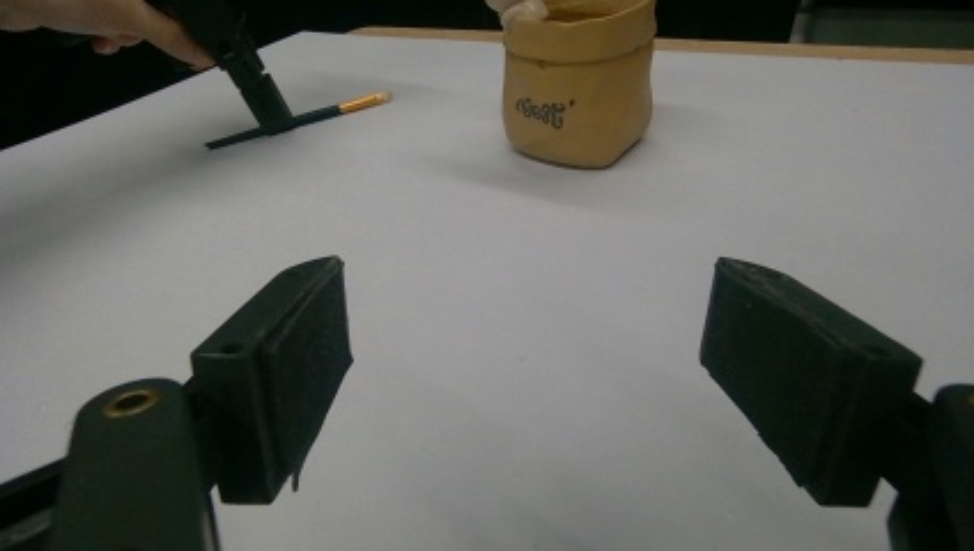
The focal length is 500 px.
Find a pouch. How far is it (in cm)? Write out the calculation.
Position in the image: (580, 83)
Edges: (504, 84), (648, 84)
Size in the image = 648 - 504 = 144 px
Real size ≈ 7.6 cm
Depth = focal length · real size / size in the image = 500 · 7.6 / 144 = 26.4 cm
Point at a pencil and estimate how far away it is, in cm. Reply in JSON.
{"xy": [329, 111], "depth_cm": 39.3}
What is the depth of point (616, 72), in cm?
24.1
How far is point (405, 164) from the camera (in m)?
0.316
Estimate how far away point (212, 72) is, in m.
0.555
